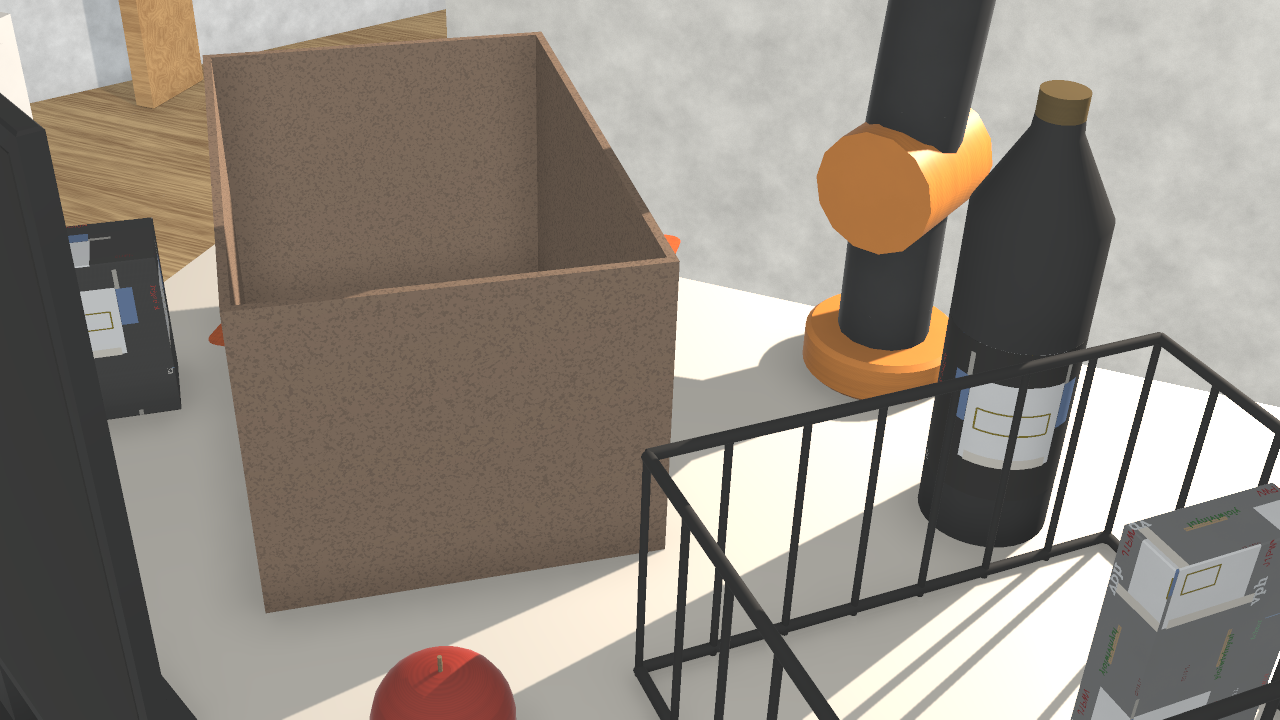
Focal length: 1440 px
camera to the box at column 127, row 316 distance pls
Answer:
102.5 cm
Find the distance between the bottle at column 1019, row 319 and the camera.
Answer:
87.7 cm
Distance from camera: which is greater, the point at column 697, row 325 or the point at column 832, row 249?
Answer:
the point at column 832, row 249
